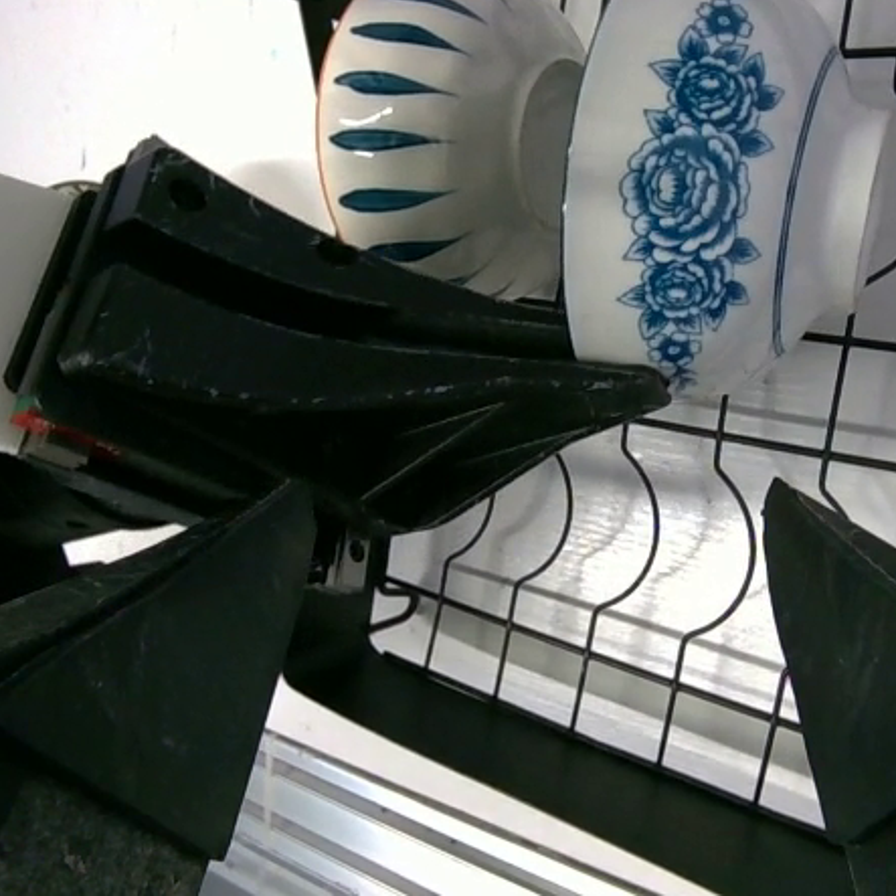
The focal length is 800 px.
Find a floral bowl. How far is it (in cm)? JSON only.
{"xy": [723, 148], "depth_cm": 17.2}
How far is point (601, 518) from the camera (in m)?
0.31
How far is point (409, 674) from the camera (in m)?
0.35
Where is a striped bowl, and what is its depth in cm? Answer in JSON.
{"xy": [450, 67], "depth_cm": 22.5}
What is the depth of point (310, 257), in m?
0.18
